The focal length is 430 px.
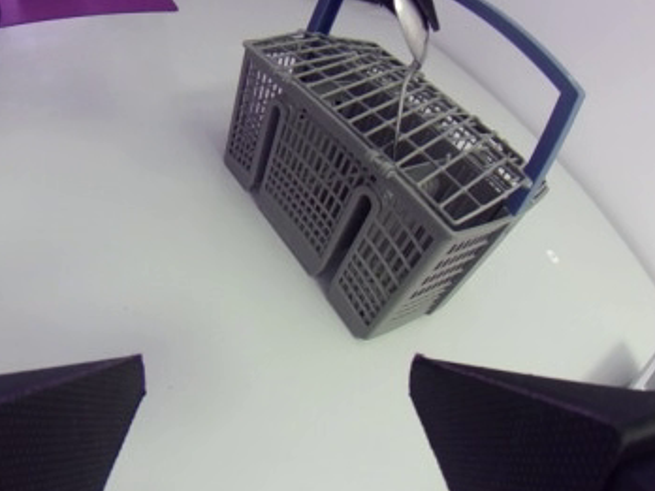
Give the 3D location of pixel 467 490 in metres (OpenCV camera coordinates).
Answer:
(0.030, 0.049, 0.073)

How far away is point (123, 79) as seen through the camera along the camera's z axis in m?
0.421

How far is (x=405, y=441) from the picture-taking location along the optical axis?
10.34 inches

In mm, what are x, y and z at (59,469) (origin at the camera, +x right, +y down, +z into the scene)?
(-42, 36, 52)

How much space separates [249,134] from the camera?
0.328m

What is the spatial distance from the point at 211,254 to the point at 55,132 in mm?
206

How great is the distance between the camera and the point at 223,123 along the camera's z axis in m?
0.419

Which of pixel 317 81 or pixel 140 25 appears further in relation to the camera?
pixel 140 25

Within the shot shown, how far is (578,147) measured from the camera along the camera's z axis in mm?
662

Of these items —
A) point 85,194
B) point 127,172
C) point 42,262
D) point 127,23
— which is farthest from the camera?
point 127,23

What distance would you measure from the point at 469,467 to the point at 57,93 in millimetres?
481

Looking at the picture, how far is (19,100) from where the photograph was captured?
0.347 metres

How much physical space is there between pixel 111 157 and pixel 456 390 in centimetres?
35.2

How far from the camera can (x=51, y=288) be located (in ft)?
0.797

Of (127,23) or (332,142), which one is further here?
(127,23)

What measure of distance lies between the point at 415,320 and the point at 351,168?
0.142 metres

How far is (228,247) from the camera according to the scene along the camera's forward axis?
0.318 meters

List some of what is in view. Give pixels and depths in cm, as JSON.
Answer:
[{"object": "cutlery basket", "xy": [354, 164], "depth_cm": 25.4}]
